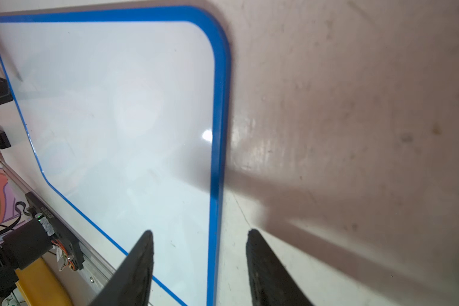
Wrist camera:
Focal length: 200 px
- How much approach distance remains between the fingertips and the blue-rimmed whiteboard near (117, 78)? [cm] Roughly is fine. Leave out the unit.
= 6
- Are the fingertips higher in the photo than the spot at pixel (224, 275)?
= yes
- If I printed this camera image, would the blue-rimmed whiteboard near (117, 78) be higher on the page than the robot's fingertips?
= yes
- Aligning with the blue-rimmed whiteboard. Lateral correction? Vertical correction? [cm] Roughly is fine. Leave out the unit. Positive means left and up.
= [5, 6]
